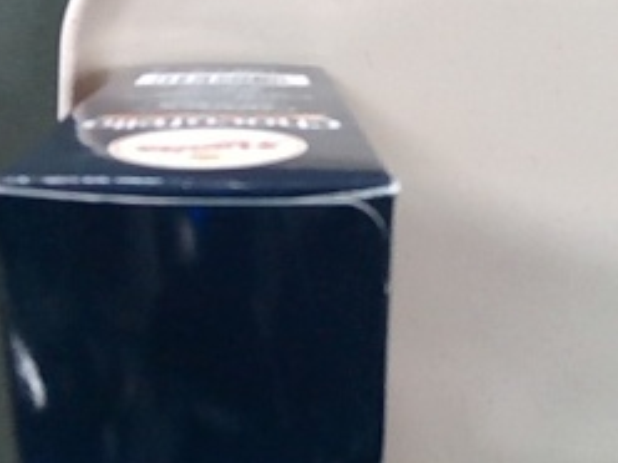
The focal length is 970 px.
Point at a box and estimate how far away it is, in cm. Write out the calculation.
Pixel: (193, 237)
Edges: (16, 417), (382, 428)
Size in pixels = sqrt((382 - 16)**2 + (428 - 417)**2) = 366 px
True size ~ 3.7 cm
Distance from the camera = focal length * true size / size in pixels = 970 * 3.7 / 366 = 9.8 cm
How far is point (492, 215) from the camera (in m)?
0.233
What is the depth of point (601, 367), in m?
0.244
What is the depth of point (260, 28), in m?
0.219
